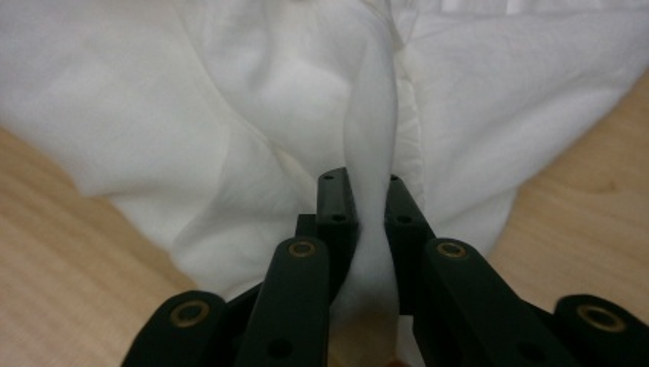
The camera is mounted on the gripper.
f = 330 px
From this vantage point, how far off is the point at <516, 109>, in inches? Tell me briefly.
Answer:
Seen from the camera, the point at <516, 109> lies at a depth of 6.4 inches.
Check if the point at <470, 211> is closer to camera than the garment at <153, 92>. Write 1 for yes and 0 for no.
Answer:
1
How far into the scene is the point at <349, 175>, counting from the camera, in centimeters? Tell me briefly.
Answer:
Relative to the camera, the point at <349, 175> sits at a depth of 11.7 centimeters.
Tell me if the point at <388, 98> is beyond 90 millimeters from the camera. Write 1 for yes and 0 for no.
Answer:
1
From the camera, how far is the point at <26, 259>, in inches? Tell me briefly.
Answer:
Along the camera's viewing axis, the point at <26, 259> is 5.2 inches out.
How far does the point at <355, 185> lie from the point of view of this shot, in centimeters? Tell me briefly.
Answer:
In this image, the depth of the point at <355, 185> is roughly 10.8 centimeters.
